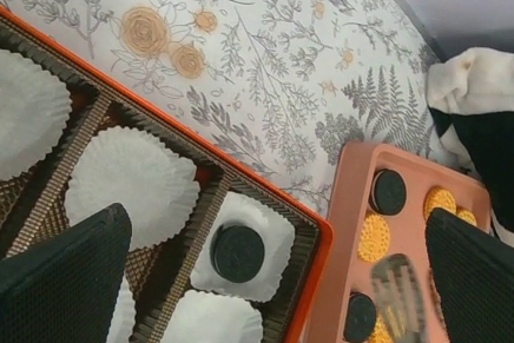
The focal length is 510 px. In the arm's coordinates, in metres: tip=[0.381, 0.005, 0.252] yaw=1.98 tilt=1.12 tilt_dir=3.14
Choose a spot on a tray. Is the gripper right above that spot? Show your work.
Tray: at (11, 209)
Spot straight below the gripper: (58, 205)
Error right in the image ~ -0.027 m
Error up in the image ~ -0.002 m
Image right, in the arm's axes = (cos(yaw), sin(yaw)) = (cos(1.98), sin(1.98)) = (-0.398, 0.917)
Image up, in the arm's axes = (-sin(yaw), cos(yaw)) = (-0.917, -0.398)
Move = error right * image right + error up * image up = -0.027 * (-0.398, 0.917) + (-0.002) * (-0.917, -0.398) = (0.013, -0.024) m
Target = tip + move = (0.381, 0.005) + (0.013, -0.024) = (0.394, -0.019) m
Length of the move = sqrt(0.013**2 + (-0.024)**2) = 0.027 m
Lined up (within 0.02 m)? 0.027 >= 0.02, so no
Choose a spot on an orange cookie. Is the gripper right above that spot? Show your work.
Orange cookie: at (376, 236)
Spot straight below the gripper: (58, 205)
Error right in the image ~ 0.287 m
Error up in the image ~ -0.032 m
Image right, in the arm's axes = (cos(yaw), sin(yaw)) = (cos(1.98), sin(1.98)) = (-0.398, 0.917)
Image up, in the arm's axes = (-sin(yaw), cos(yaw)) = (-0.917, -0.398)
Move = error right * image right + error up * image up = 0.287 * (-0.398, 0.917) + (-0.032) * (-0.917, -0.398) = (-0.085, 0.276) m
Target = tip + move = (0.381, 0.005) + (-0.085, 0.276) = (0.296, 0.281) m
Length of the move = sqrt((-0.085)**2 + 0.276**2) = 0.289 m
Lined up (within 0.02 m)? 0.289 >= 0.02, so no
